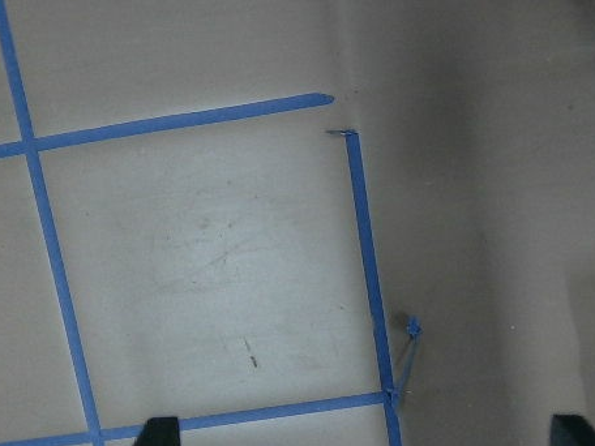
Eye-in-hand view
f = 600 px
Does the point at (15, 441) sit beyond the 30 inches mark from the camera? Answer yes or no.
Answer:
no
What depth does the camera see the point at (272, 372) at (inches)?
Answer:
19.0 inches
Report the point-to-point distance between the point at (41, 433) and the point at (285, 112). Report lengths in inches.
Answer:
12.9 inches
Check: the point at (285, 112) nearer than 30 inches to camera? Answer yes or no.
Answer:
yes
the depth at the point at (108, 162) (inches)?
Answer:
18.2 inches
